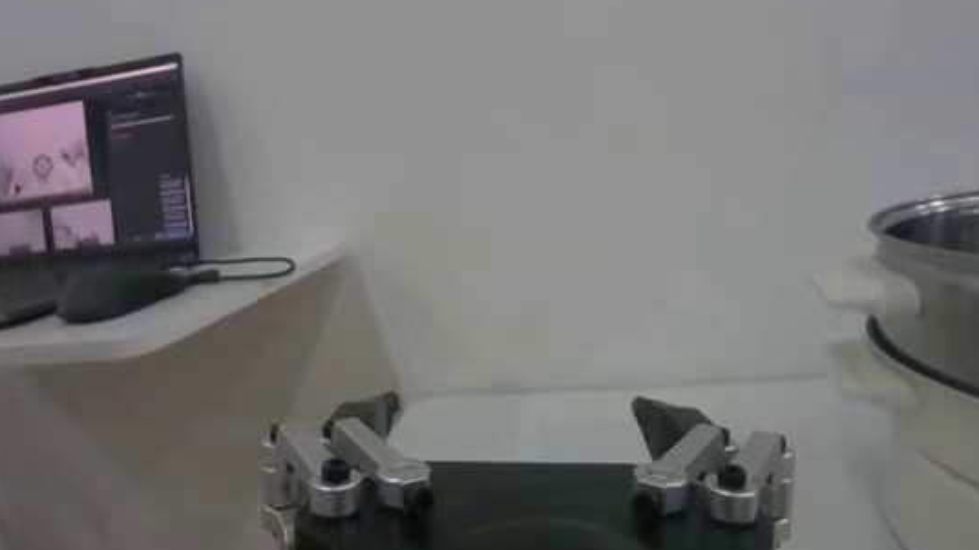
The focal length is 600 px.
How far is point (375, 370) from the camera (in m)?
0.768
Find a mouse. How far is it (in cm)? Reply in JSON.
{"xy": [108, 291], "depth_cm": 49.1}
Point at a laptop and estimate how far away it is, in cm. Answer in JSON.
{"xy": [75, 136], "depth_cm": 73.6}
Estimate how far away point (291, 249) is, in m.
0.751
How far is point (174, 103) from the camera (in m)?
0.709
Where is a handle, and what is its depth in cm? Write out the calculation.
Location: (863, 287)
Endpoints: (818, 272), (918, 299)
Size in the image = sqrt((918 - 818)^2 + (299 - 272)^2) = 104 px
Physical size: about 6.5 cm
Distance from the camera = focal length * physical size / size in the image = 600 * 6.5 / 104 = 37.5 cm
